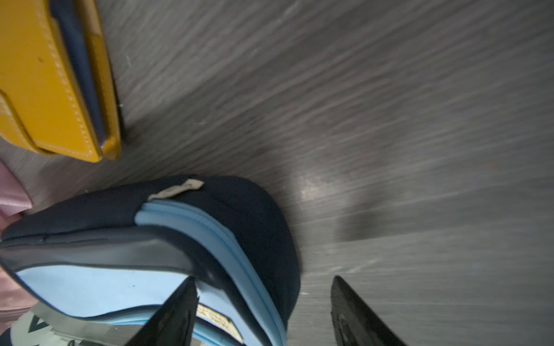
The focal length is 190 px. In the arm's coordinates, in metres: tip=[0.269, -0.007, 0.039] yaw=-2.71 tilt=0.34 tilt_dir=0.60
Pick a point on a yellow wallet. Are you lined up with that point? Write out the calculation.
Yellow wallet: pixel (44, 74)
Going straight down, the gripper lands at: (279, 238)
Error right in the picture ≈ -0.096 m
Error up in the picture ≈ 0.085 m
Picture right, in the arm's axes = (cos(yaw), sin(yaw)) = (cos(-2.71), sin(-2.71)) = (-0.908, -0.418)
Picture up, in the arm's axes = (-sin(yaw), cos(yaw)) = (0.418, -0.908)
Move = error right × picture right + error up × picture up = -0.096 × (-0.908, -0.418) + 0.085 × (0.418, -0.908) = (0.123, -0.037) m
Target = tip + move = (0.269, -0.007) + (0.123, -0.037) = (0.392, -0.044) m
Distance to move = √(0.123² + (-0.037)²) = 0.128 m
Lined up (within 0.02 m)? 0.128 ≥ 0.02, so no
